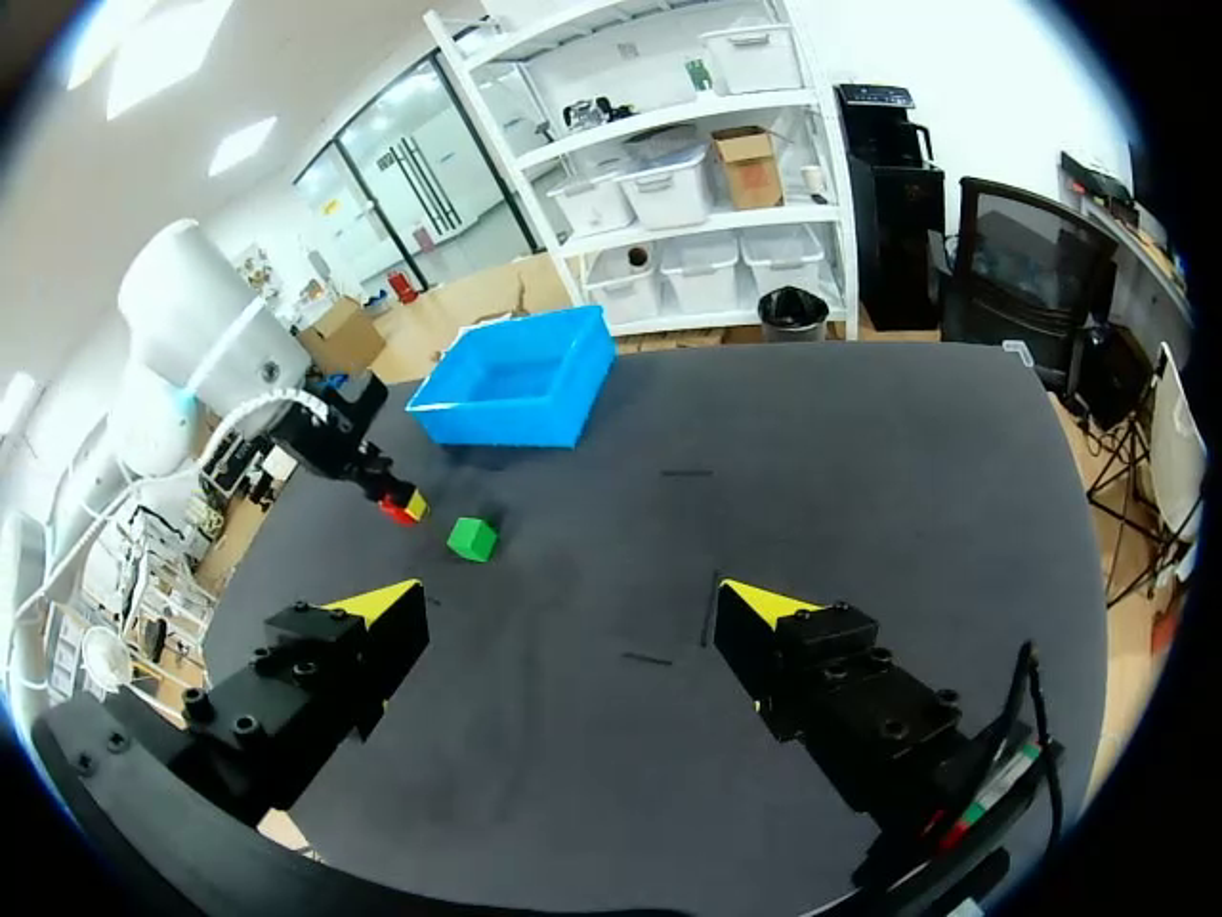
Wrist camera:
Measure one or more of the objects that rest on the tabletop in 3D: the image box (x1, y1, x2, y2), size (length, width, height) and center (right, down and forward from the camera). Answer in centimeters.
1. green cube: [447, 518, 498, 562]; [3.3, 3.2, 2.7]; [-12.7, 8.0, 35.6] cm

